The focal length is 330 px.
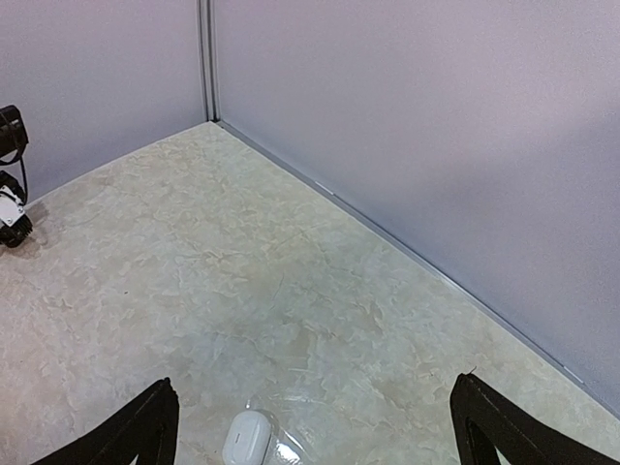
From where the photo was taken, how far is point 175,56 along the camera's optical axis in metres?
0.63

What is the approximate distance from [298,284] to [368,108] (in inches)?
10.25

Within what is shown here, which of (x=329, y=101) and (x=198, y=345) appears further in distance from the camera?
(x=329, y=101)

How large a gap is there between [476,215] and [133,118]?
0.71 metres

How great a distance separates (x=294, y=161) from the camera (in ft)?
2.03

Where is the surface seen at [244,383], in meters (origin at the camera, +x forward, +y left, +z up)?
(0.329, 0.073, -0.165)

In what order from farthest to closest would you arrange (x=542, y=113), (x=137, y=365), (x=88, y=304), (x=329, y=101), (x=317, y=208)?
1. (x=317, y=208)
2. (x=329, y=101)
3. (x=88, y=304)
4. (x=137, y=365)
5. (x=542, y=113)

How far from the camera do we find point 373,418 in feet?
1.01

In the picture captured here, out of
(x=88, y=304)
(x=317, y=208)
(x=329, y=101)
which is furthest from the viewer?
(x=317, y=208)

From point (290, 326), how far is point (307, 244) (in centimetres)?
13.7

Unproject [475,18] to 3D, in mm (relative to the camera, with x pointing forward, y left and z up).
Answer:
(269, -172, 224)

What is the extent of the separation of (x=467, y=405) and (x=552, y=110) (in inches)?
12.36

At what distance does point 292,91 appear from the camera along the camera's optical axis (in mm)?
537

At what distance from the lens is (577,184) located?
0.27m

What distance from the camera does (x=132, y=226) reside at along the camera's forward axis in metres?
0.48

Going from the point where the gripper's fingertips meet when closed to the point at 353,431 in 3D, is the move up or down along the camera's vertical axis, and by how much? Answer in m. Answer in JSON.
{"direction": "down", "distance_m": 0.154}

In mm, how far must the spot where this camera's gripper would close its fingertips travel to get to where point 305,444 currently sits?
251

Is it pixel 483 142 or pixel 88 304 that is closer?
pixel 483 142

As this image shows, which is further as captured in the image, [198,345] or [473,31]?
[198,345]

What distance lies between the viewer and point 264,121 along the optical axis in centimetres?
63.6

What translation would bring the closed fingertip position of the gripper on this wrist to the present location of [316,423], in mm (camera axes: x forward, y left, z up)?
(209, -4, -146)

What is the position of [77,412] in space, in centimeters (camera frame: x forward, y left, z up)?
(26.9, 26.4, -20.4)

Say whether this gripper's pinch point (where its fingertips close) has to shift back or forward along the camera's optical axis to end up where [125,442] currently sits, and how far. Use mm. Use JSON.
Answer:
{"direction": "back", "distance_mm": 32}

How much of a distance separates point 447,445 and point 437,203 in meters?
0.30

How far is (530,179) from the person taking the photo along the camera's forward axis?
30.8 cm

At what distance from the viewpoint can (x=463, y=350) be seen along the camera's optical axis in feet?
1.21

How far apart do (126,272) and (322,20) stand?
460 mm
